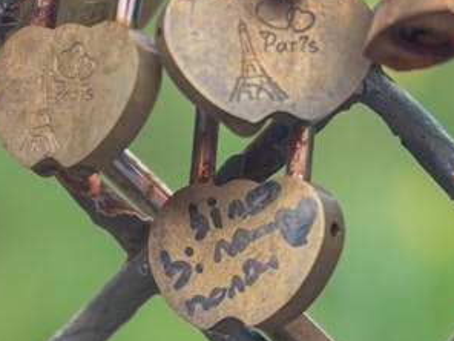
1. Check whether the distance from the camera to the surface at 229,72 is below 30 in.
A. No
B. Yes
B. Yes
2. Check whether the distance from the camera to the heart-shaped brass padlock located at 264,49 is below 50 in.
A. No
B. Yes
B. Yes
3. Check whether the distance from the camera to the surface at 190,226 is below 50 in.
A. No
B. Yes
B. Yes
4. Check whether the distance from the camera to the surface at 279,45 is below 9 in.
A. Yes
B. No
B. No
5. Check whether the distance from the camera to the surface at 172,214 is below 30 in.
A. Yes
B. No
A. Yes
